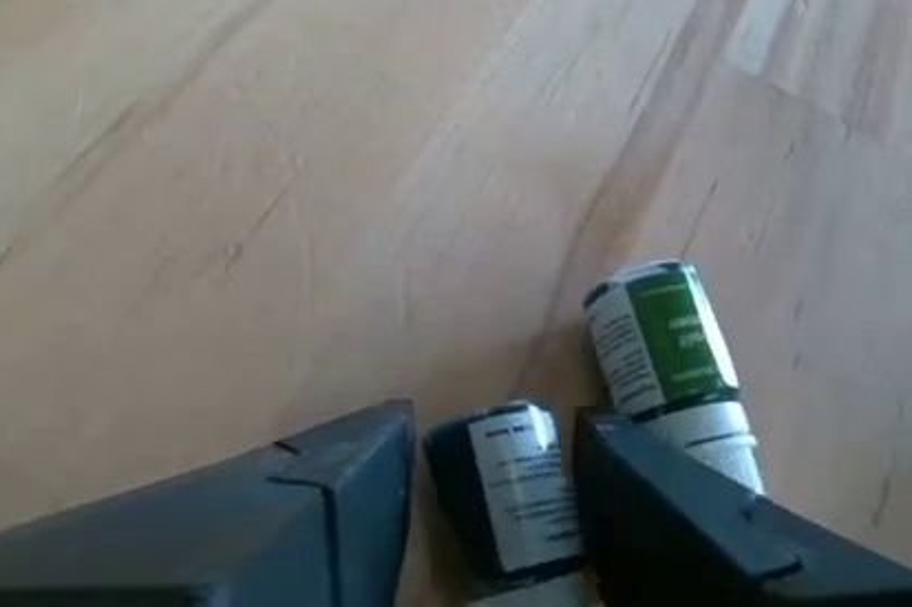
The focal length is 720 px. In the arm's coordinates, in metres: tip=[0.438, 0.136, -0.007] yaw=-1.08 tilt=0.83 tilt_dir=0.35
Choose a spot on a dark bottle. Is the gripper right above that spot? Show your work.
Dark bottle: pixel (513, 491)
Going straight down, the gripper lands at: (503, 429)
Error right in the picture: about -0.003 m
Error up in the picture: about -0.012 m
Picture right, in the arm's axes = (cos(yaw), sin(yaw)) = (cos(-1.08), sin(-1.08)) = (0.471, -0.882)
Picture up, in the arm's axes = (-sin(yaw), cos(yaw)) = (0.882, 0.471)
Move = error right * picture right + error up * picture up = -0.003 * (0.471, -0.882) + (-0.012) * (0.882, 0.471) = (-0.012, -0.003) m
New position = tip + move = (0.438, 0.136) + (-0.012, -0.003) = (0.426, 0.133) m
Length of the move = sqrt((-0.012)^2 + (-0.003)^2) = 0.012 m
Lined up (within 0.02 m)? 0.012 < 0.02, so yes
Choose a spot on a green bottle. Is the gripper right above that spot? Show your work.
Green bottle: pixel (676, 354)
Going straight down, the gripper lands at: (503, 429)
Error right in the picture: about 0.021 m
Error up in the picture: about 0.007 m
Picture right, in the arm's axes = (cos(yaw), sin(yaw)) = (cos(-1.08), sin(-1.08)) = (0.471, -0.882)
Picture up, in the arm's axes = (-sin(yaw), cos(yaw)) = (0.882, 0.471)
Move = error right * picture right + error up * picture up = 0.021 * (0.471, -0.882) + 0.007 * (0.882, 0.471) = (0.016, -0.015) m
New position = tip + move = (0.438, 0.136) + (0.016, -0.015) = (0.454, 0.121) m
Length of the move = sqrt(0.016^2 + (-0.015)^2) = 0.022 m
Lined up (within 0.02 m)? 0.022 >= 0.02, so no
